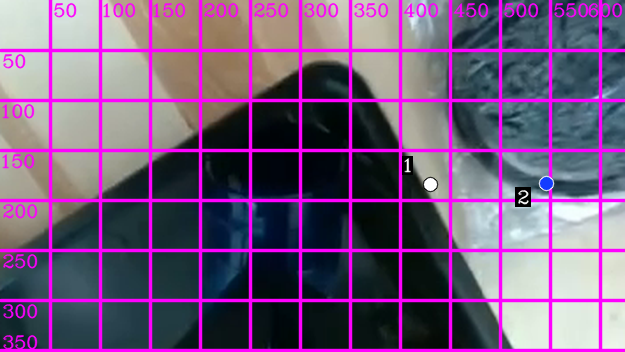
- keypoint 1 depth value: 15 cm
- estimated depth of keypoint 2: 16 cm
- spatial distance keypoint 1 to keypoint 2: 3 cm
